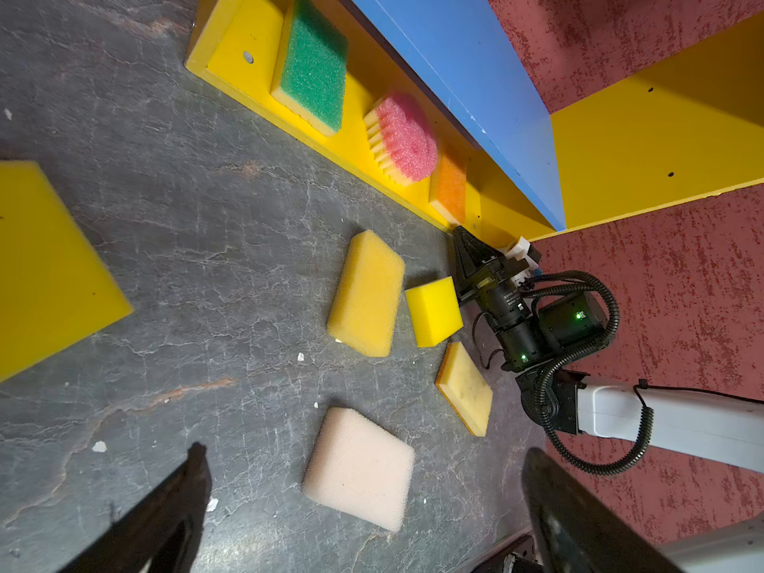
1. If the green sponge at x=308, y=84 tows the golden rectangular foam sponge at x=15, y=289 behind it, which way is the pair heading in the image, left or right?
right
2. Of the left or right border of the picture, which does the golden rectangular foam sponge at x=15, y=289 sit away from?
right
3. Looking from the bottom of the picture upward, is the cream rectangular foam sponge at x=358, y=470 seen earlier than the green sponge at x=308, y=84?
yes
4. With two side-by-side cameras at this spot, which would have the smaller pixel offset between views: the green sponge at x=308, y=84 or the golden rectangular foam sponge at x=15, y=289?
the green sponge
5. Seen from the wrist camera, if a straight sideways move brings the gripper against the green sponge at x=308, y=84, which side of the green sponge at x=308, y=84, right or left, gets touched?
right
